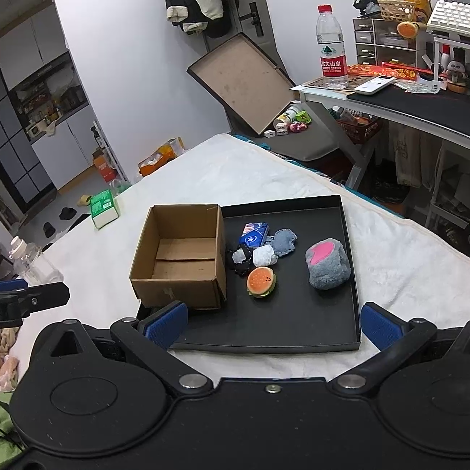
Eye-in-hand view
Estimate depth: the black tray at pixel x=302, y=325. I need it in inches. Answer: approx. 15.6 in
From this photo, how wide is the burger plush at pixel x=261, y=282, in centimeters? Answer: approx. 4.9 cm
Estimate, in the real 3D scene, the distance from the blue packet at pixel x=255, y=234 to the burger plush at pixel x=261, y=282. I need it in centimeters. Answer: approx. 11.9 cm
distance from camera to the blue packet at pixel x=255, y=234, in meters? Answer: approx. 0.525 m
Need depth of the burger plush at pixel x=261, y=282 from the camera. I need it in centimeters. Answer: approx. 43.7 cm
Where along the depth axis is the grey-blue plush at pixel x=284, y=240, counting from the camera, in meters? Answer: approx. 0.506 m
